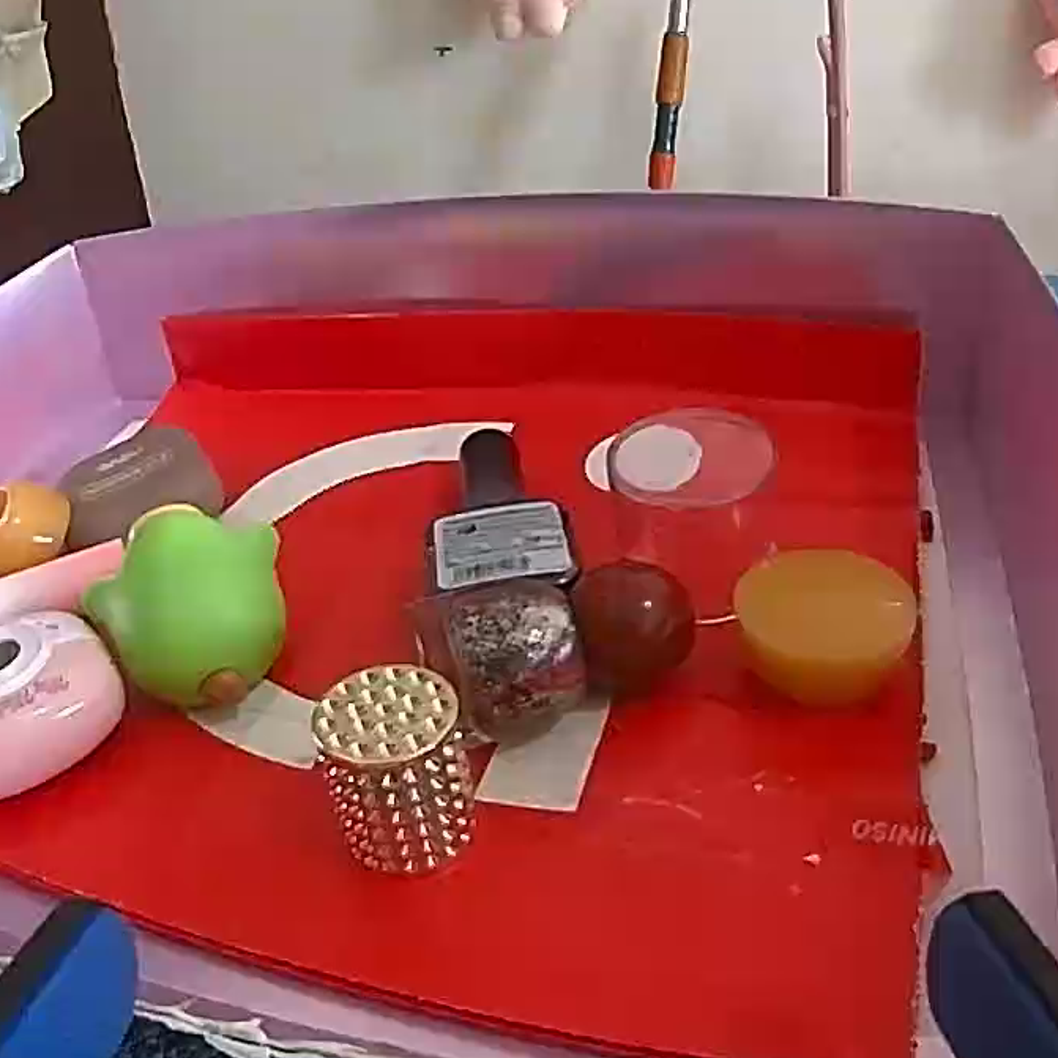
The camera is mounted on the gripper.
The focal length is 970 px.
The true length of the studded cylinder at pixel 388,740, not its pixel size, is four centimetres.
